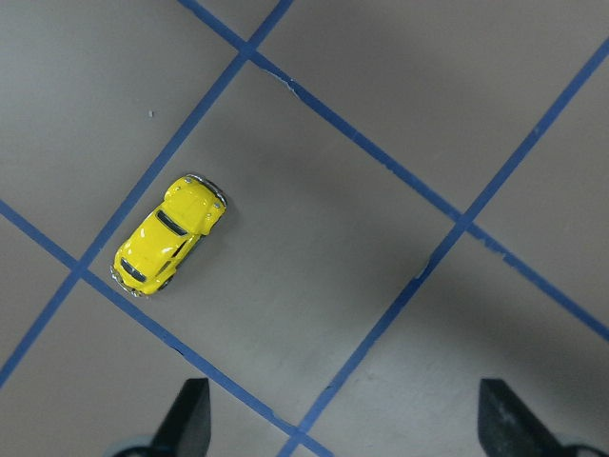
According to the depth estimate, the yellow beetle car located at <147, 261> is 13.7 inches from the camera.
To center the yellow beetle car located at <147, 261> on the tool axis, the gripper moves 5.5 inches left and 0.5 inches up.
